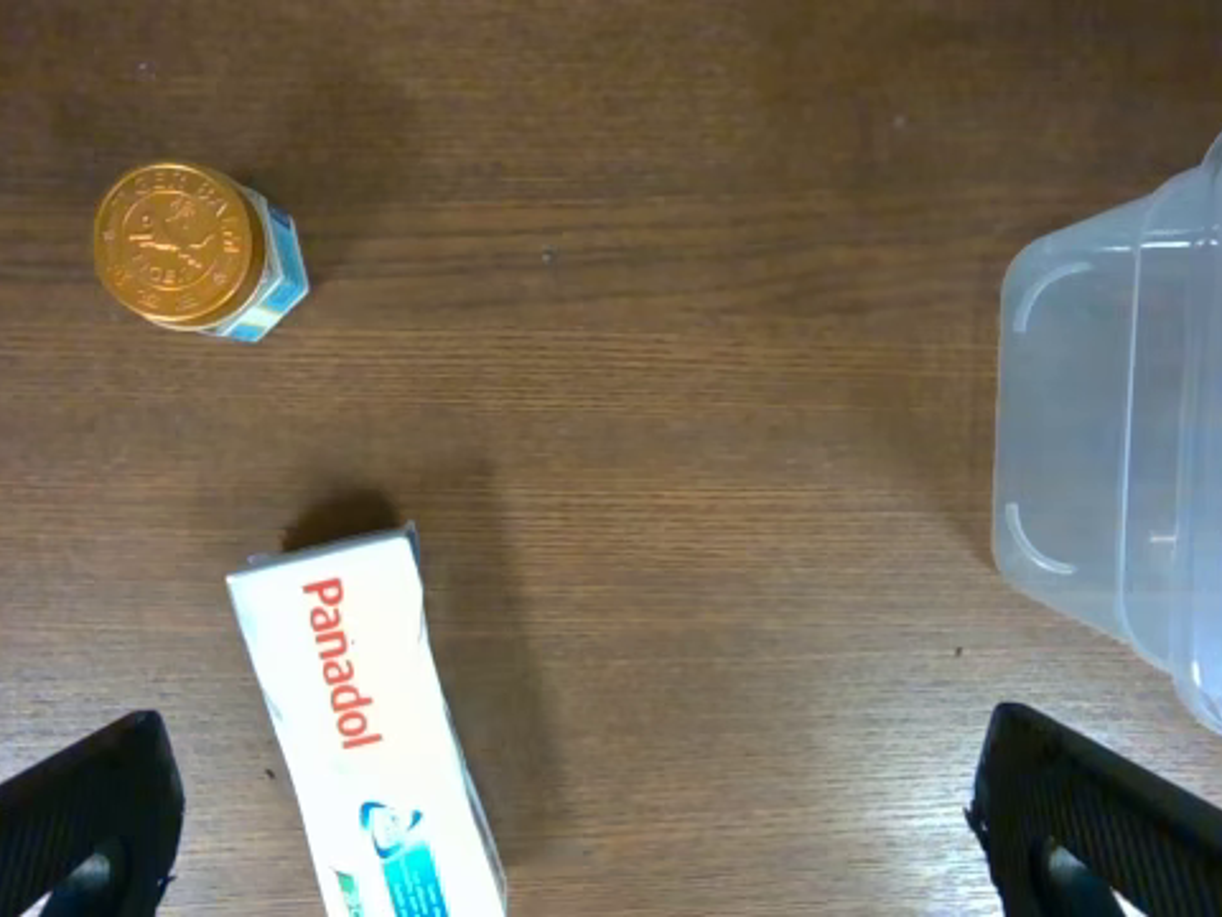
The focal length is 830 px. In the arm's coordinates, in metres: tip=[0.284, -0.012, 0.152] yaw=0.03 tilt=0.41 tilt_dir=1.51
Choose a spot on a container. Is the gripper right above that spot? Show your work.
Container: pixel (1197, 449)
Going straight down, the gripper lands at: (562, 543)
Offset right in the image ≈ 0.127 m
Offset up in the image ≈ 0.034 m
Image right, in the arm's axes = (cos(yaw), sin(yaw)) = (cos(0.03), sin(0.03)) = (1.000, 0.030)
Image up, in the arm's axes = (-sin(yaw), cos(yaw)) = (-0.030, 1.000)
Move = offset right × image right + offset up × image up = 0.127 × (1.000, 0.030) + 0.034 × (-0.030, 1.000) = (0.126, 0.038) m
Goal = tip + move = (0.284, -0.012) + (0.126, 0.038) = (0.410, 0.026) m
Length of the move = √(0.126² + 0.038²) = 0.132 m
Lined up (within 0.02 m)? 0.132 ≥ 0.02, so no
